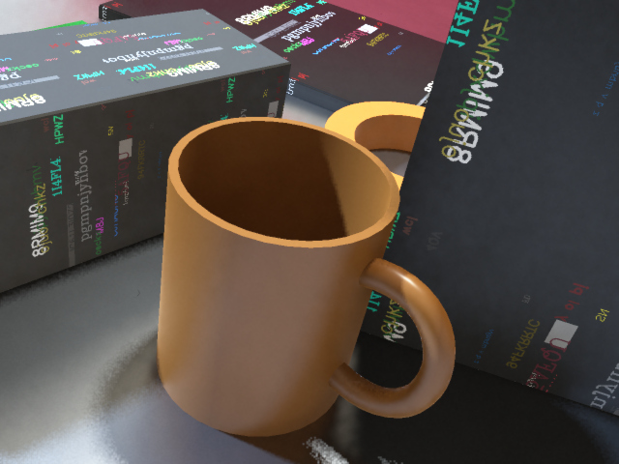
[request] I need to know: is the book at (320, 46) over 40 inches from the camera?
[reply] nope
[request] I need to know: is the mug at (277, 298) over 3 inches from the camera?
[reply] yep
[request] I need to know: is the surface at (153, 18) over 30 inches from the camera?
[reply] nope
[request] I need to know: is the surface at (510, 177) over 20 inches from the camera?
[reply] nope
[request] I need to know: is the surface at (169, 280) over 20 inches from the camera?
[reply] nope
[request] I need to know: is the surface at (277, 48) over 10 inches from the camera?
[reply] yep
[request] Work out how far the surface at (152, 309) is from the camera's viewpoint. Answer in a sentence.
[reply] In camera coordinates, the surface at (152, 309) has a depth of 11.1 inches.
